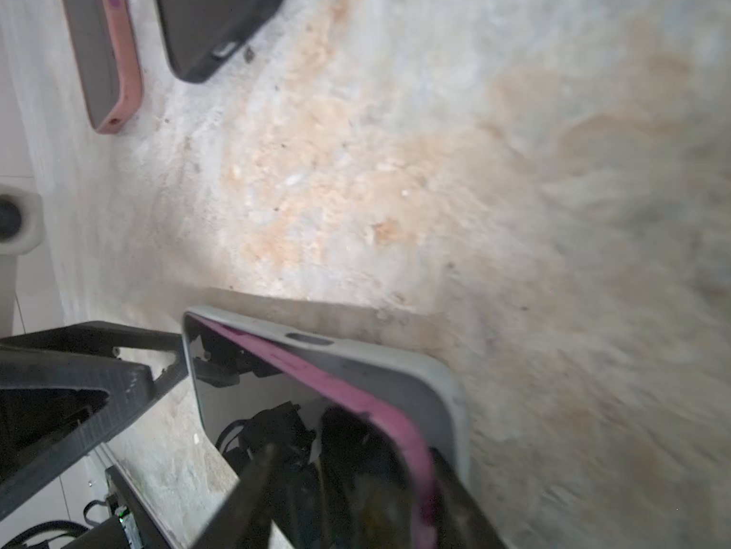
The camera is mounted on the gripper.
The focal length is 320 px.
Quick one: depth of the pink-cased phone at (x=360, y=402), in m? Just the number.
0.089
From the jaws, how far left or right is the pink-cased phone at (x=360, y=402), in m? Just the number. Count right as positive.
0.006
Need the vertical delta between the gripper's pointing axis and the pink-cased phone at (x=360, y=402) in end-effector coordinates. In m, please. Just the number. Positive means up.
0.020
